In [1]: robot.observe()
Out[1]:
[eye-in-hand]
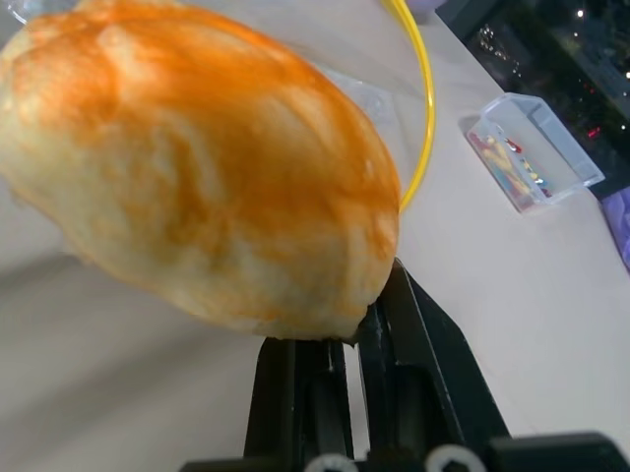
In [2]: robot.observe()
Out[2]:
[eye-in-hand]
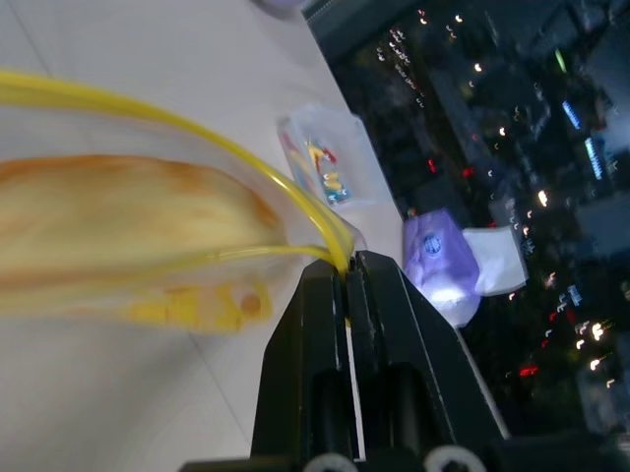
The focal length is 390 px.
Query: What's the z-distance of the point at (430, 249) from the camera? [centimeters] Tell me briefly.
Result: Roughly 45.5 centimetres from the viewpoint.
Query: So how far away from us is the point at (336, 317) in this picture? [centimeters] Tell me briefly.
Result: The point at (336, 317) sits about 7.1 centimetres away.
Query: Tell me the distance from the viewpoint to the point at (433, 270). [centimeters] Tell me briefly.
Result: About 44.2 centimetres.
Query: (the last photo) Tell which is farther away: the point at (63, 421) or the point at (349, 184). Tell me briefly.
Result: That's the point at (349, 184).
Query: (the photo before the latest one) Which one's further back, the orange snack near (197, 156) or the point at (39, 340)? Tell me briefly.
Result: The farther one is the point at (39, 340).
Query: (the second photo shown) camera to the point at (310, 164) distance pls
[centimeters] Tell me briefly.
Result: Approximately 36.2 centimetres.
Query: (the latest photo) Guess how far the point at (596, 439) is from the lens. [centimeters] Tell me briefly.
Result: Depth: 4.7 centimetres.
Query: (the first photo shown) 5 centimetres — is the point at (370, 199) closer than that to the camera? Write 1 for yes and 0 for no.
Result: 0
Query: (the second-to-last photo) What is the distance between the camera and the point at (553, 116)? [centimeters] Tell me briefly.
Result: It's roughly 38.2 centimetres from the lens.
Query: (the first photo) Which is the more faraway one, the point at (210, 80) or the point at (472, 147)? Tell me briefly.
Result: It would be the point at (472, 147).
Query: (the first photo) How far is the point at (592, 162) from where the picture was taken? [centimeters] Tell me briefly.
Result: Estimated at 36.9 centimetres.
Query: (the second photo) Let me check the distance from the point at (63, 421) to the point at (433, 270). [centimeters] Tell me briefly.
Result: Roughly 37.9 centimetres in a straight line.
